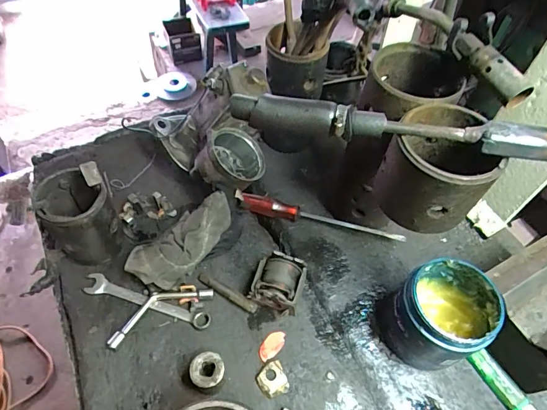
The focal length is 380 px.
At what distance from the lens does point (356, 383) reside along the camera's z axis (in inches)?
16.41

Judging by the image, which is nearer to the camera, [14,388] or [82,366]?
[82,366]

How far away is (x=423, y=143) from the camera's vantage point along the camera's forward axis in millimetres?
370

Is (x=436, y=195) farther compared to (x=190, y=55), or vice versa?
(x=190, y=55)

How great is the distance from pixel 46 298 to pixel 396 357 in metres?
1.27

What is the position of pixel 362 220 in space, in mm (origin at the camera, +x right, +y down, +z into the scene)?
(117, 21, 501)

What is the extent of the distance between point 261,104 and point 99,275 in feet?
1.06

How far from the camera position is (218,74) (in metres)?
0.47

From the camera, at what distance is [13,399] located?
1.12 m

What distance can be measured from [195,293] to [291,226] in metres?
0.15

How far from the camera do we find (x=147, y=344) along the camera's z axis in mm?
445

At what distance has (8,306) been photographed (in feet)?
4.23

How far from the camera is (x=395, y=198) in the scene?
346 millimetres

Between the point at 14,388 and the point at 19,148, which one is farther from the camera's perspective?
the point at 19,148

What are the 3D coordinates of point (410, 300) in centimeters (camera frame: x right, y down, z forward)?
(13.5, 9.4, 37.5)

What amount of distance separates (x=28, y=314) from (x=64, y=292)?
1.02 meters

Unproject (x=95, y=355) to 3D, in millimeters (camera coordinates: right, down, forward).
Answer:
(-202, 171, 432)

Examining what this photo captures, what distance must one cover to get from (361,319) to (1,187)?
1.68 meters

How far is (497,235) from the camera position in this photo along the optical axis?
0.52 metres

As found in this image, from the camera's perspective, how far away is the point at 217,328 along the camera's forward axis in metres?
0.46

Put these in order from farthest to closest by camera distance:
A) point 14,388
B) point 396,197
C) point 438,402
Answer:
point 14,388, point 438,402, point 396,197

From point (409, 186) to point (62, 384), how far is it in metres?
1.27

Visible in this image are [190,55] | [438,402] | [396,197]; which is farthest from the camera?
[190,55]
